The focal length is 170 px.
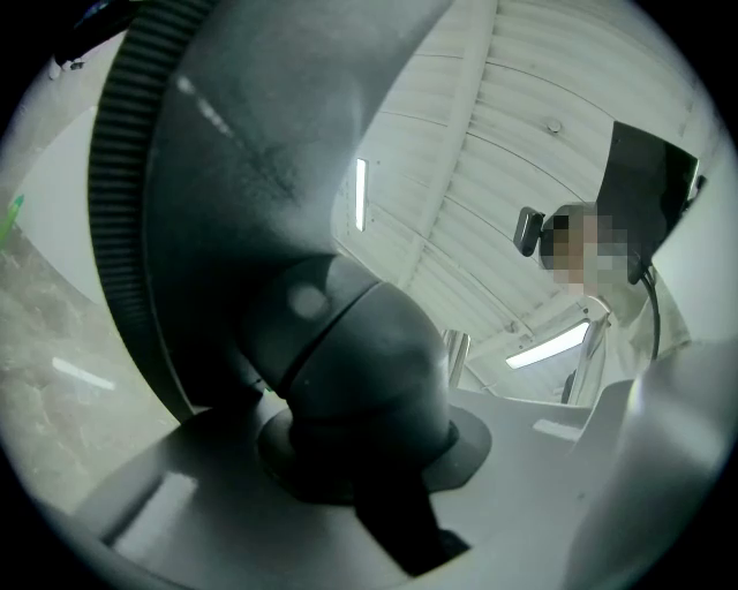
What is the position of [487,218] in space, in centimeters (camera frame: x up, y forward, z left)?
(73.5, 145.4, -117.3)

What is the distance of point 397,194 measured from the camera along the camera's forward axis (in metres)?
2.200

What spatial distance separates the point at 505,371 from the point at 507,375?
77 mm

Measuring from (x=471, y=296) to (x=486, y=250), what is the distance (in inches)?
27.94

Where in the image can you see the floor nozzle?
[232, 209]

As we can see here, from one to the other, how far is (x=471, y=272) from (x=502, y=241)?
568mm

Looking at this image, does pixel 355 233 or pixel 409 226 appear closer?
pixel 409 226

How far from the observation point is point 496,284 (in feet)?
5.657

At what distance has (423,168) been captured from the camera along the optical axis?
1.678 meters

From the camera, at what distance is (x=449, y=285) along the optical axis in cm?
234.8

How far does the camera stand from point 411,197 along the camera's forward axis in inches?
80.99

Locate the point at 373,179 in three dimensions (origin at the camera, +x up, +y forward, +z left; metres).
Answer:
(1.719, 2.365, -0.065)

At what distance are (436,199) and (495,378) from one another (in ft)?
9.288

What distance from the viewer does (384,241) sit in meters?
3.019

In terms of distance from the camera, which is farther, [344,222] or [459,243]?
[344,222]

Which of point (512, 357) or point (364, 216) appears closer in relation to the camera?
point (512, 357)

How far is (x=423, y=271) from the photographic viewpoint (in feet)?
8.607

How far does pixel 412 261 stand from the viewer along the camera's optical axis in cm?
250.6
